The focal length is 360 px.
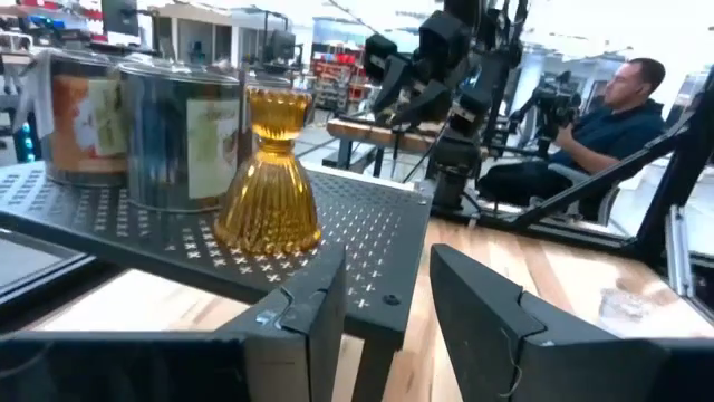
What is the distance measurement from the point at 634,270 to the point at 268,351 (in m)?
0.75

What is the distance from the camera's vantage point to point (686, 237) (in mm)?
604

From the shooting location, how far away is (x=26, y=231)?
211mm

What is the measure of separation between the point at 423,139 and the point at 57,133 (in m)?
1.72

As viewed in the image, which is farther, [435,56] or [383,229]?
[435,56]

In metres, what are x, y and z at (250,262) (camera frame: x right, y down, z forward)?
(-0.060, 0.032, 0.199)

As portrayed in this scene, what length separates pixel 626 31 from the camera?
2778 millimetres

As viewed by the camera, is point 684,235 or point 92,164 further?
point 684,235

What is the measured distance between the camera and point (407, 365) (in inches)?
12.86

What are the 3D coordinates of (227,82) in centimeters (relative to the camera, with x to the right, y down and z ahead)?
(-8.5, -7.9, 23.1)

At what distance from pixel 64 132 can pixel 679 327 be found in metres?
0.68

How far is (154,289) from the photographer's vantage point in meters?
0.38

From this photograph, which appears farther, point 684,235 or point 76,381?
point 684,235

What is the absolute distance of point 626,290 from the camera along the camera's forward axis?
536 mm

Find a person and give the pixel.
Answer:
[613,113]

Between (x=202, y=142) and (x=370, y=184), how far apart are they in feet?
0.58

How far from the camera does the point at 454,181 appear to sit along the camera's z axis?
2.288ft

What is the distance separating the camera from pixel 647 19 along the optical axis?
270.5cm

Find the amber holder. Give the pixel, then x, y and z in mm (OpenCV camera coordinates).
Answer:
(268, 179), at (-54, -15, 214)
